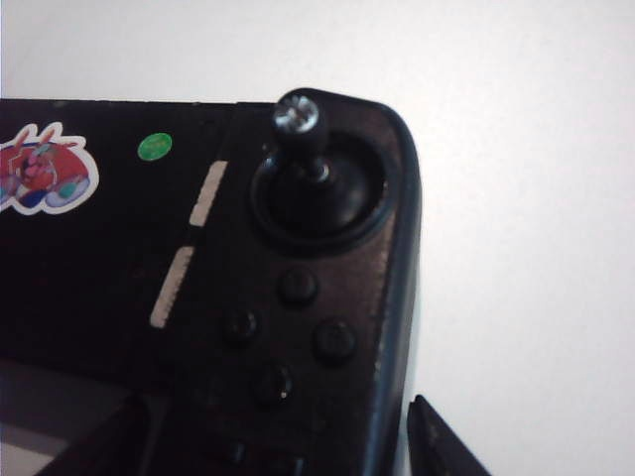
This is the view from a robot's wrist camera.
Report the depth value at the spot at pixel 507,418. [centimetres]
10.6 cm
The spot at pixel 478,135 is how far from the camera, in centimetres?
13.8 cm
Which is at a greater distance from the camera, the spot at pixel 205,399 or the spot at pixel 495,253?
the spot at pixel 495,253
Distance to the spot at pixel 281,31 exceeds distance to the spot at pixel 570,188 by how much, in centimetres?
4.5 cm
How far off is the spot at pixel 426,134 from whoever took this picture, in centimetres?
14.1 cm
